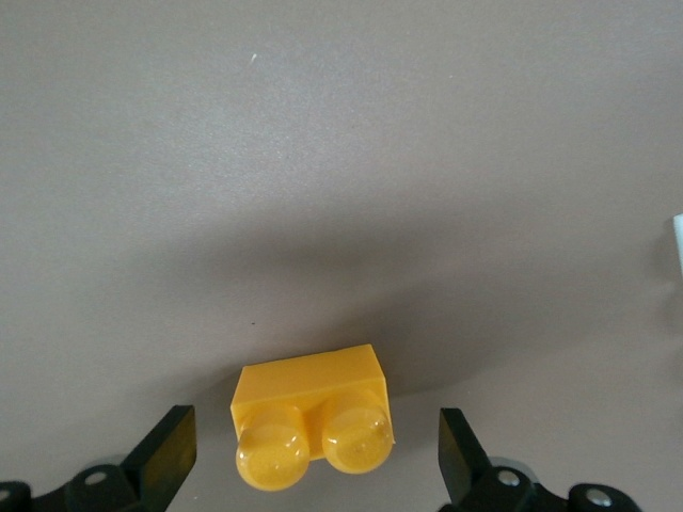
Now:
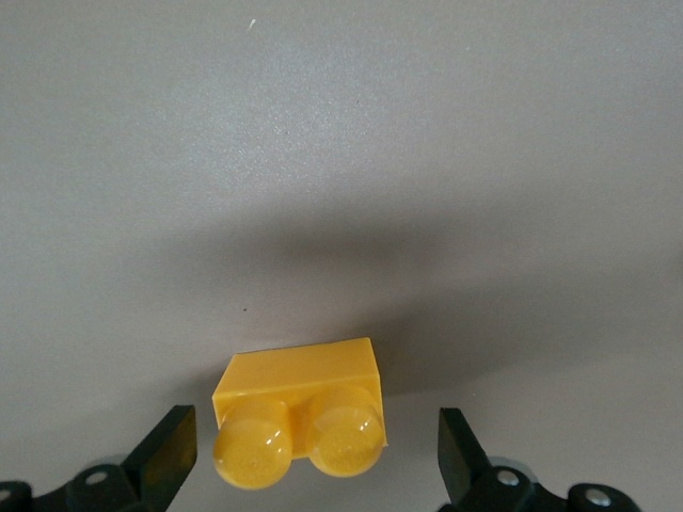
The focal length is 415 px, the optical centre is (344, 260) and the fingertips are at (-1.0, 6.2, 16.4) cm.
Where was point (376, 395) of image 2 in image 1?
[382, 396]
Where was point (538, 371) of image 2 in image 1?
[528, 367]
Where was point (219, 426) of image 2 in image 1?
[238, 432]
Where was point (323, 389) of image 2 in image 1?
[334, 394]
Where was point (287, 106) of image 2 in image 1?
[288, 132]
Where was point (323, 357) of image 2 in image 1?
[331, 364]
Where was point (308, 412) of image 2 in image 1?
[321, 416]
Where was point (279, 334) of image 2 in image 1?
[286, 344]
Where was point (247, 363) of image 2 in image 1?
[258, 373]
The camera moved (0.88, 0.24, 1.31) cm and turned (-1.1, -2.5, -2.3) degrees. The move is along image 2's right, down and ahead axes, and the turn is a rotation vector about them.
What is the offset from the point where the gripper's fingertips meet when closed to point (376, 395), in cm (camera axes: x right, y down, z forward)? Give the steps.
Match in image 1: (382, 396)
Lens distortion: small
Corrected for the turn = (382, 396) rotated by (1.1, 2.5, 2.3) degrees = (395, 390)
Shift in x = 395 - 376 = 19 px
Pixels from centre = 395 - 344 = 51 px
Depth = (focal length * move right - pixels from centre * move ahead) / shift = (415 * 0.88 - 51 * 1.31) / 19 = (365.2 - 66.81) / 19 = 298.39 / 19 = 15.7 cm
Right of the camera = (x - centre x) * depth / focal length = (376 - 344) * 15.7 / 415 = 1.2 cm
Down from the camera = (y - centre y) * depth / focal length = (395 - 260) * 15.7 / 415 = 5.1 cm
From the fingertips = (right, down, depth) - fingertips = (1.2, 5.1, 15.7) - (-1.0, 6.2, 16.4) = (2.2, -1.1, -0.7) cm
If I closed now, would that point be between the fingertips? maybe
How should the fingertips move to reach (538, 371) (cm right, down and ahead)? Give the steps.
Match in image 1: (528, 367)
Lens distortion: small
Corrected for the turn = (528, 367) rotated by (1.1, 2.5, 2.3) degrees = (545, 368)
Shift in x = 545 - 538 = 7 px, too small to triangulate
Depth: about 19.7 cm
Right of the camera = (x - centre x) * depth / focal length = (538 - 344) * 19.7 / 415 = 9.2 cm
Down from the camera = (y - centre y) * depth / focal length = (371 - 260) * 19.7 / 415 = 5.3 cm
From the fingertips = (right, down, depth) - fingertips = (9.2, 5.3, 19.7) - (-1.0, 6.2, 16.4) = (10.2, -0.9, 3.3) cm
If I closed now, would that point be between the fingertips? no
